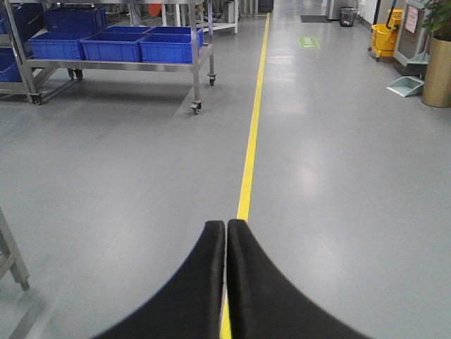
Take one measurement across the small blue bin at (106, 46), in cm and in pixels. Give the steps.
True size: about 45.2 cm
Opposite edges: (83, 46), (138, 47)
Apparent size = sqrt((138 - 83)^2 + (47 - 46)^2) = 55 px
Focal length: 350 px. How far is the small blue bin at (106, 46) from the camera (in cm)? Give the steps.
Depth = focal length * true size / apparent size = 350 * 45.2 / 55 = 287.6 cm
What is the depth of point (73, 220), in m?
1.697
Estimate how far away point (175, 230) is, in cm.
163.6
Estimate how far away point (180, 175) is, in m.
2.041
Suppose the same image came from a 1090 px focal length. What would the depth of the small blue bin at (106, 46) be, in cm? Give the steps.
Depth = focal length * true size / apparent size = 1090 * 45.2 / 55 = 895.8 cm
